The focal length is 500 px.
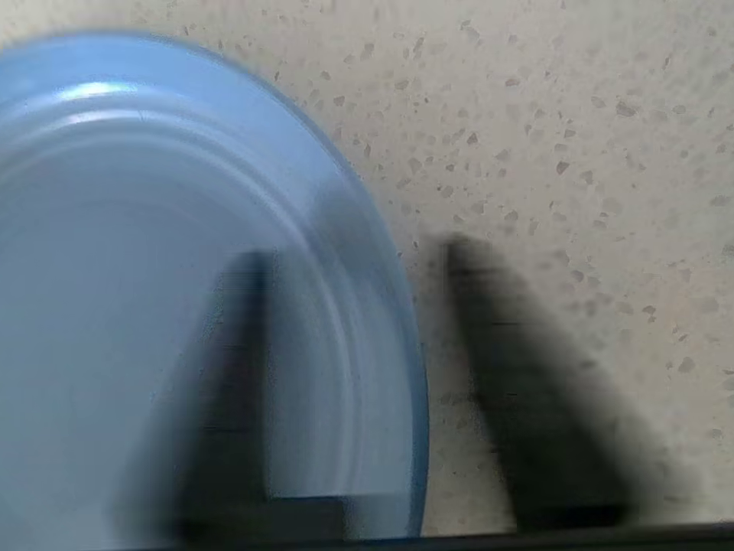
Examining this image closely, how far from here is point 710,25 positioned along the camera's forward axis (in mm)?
142

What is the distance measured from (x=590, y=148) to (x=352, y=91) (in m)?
0.07

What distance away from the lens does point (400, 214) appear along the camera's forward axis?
0.14 m

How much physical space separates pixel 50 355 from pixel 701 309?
0.19 metres

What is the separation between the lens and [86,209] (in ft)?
0.52

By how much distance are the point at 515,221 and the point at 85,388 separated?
0.14m

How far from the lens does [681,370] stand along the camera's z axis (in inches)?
5.02

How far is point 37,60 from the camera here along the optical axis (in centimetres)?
15.5

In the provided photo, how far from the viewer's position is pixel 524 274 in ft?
0.45

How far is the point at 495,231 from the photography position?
0.459 ft

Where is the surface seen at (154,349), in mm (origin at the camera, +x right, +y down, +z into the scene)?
(-66, 23, 147)

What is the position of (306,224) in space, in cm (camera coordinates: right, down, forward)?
(-1.8, -1.4, 14.0)

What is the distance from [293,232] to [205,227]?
0.03 m

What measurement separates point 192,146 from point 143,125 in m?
0.02

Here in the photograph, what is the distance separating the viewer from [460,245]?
0.14m

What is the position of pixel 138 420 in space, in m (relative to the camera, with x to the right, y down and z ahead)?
(-0.070, 0.044, 0.144)

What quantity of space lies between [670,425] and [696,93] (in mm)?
87

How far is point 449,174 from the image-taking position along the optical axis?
14.5 centimetres
